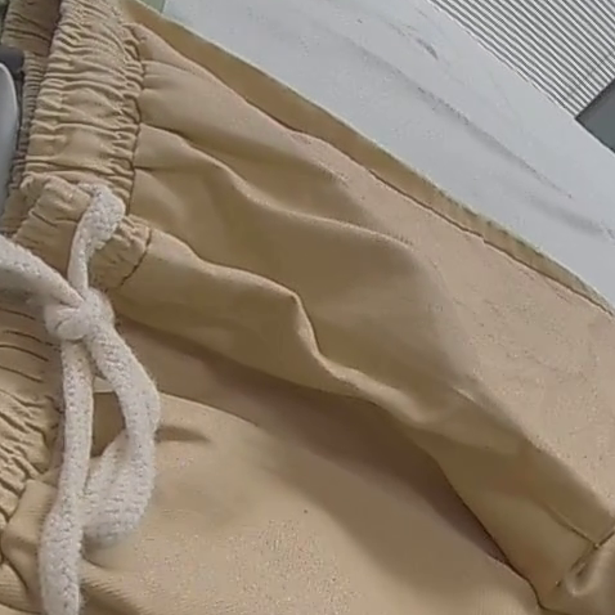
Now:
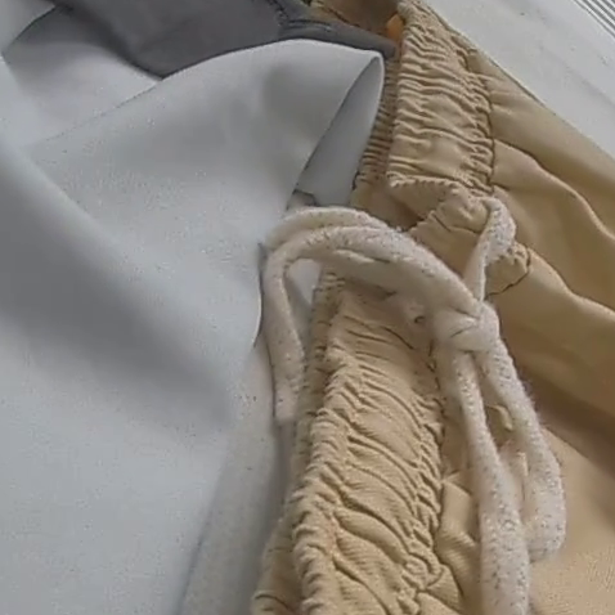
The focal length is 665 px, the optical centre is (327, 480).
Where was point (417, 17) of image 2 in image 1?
[75, 14]
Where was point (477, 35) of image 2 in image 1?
[220, 21]
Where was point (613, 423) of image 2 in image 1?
[294, 388]
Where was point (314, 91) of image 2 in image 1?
out of view
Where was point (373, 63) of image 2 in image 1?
out of view
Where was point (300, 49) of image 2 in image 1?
out of view
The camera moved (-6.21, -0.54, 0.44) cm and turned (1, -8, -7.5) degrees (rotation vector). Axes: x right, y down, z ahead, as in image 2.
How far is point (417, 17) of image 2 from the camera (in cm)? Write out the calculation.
Match in image 1: (75, 14)
Lens distortion: too large to triangulate
Estimated depth ≈ 17.9 cm
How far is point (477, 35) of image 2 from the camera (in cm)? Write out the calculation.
Match in image 1: (220, 21)
Lens distortion: too large to triangulate
Estimated depth ≈ 36.1 cm
